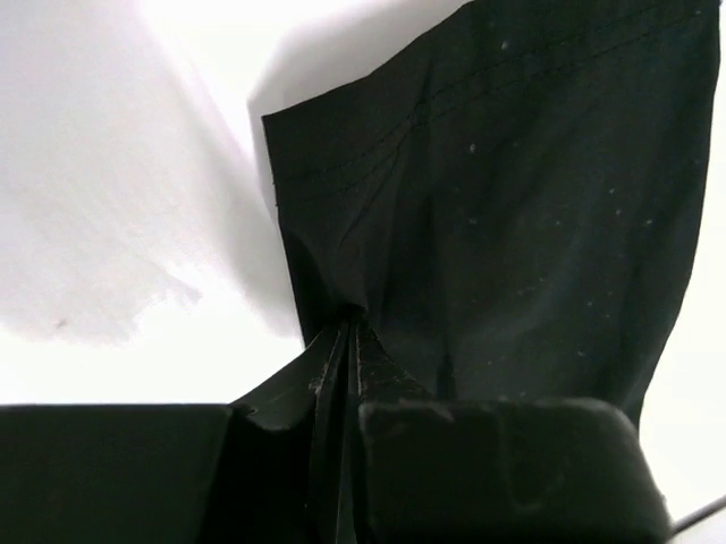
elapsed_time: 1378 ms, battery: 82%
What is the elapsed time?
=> The elapsed time is 1378 ms.
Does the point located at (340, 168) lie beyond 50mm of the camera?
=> Yes
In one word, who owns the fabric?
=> Unknown
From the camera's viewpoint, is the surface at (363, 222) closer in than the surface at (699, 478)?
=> Yes
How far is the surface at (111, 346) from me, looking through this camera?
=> 137mm
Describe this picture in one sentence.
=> A dark gripper is at the bottom of the view, against a piece of black fabric with stitching near its upper edge, lying on a white surface.
